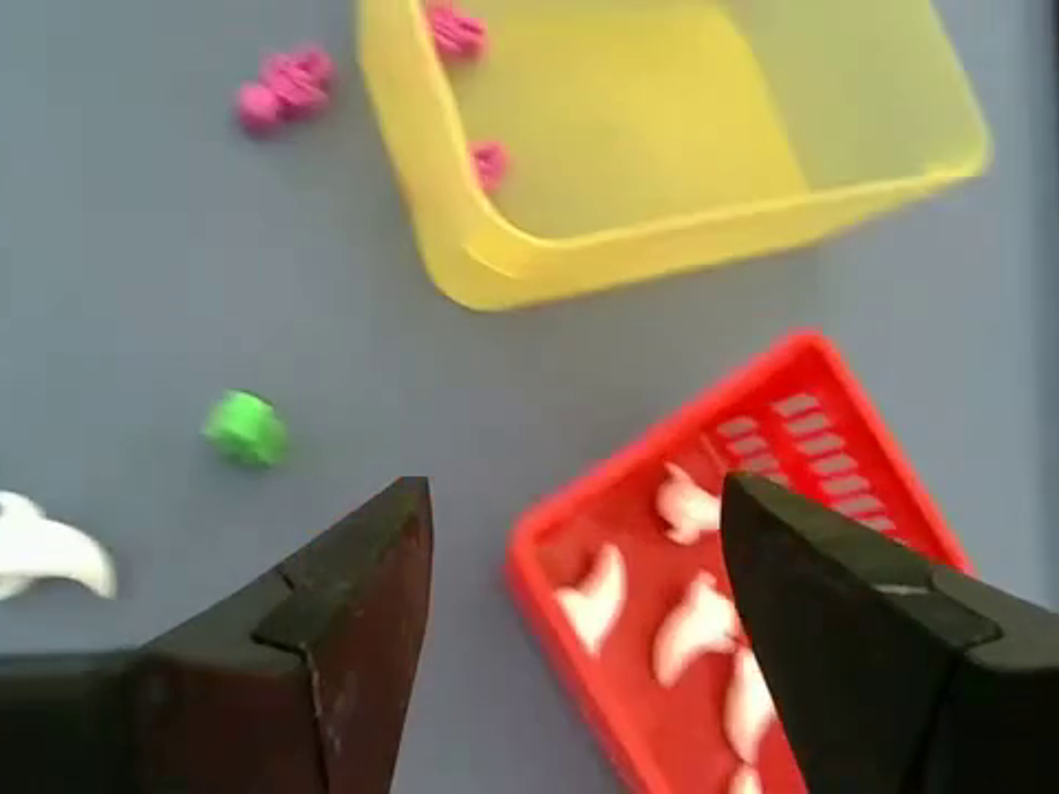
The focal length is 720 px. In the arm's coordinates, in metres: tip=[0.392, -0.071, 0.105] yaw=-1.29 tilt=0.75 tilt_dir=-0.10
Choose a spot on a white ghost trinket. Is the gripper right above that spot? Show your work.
White ghost trinket: pixel (27, 548)
Where the gripper would land: (415, 577)
Error right in the image ≈ -0.095 m
Error up in the image ≈ 0.002 m
Image right, in the arm's axes = (cos(yaw), sin(yaw)) = (cos(-1.29), sin(-1.29)) = (0.277, -0.961)
Image up, in the arm's axes = (-sin(yaw), cos(yaw)) = (0.961, 0.277)
Move = error right × image right + error up × image up = -0.095 × (0.277, -0.961) + 0.002 × (0.961, 0.277) = (-0.024, 0.092) m
Target = tip + move = (0.392, -0.071) + (-0.024, 0.092) = (0.368, 0.021) m
Distance to move = √((-0.024)² + 0.092²) = 0.095 m
Lined up (within 0.02 m)? 0.095 ≥ 0.02, so no
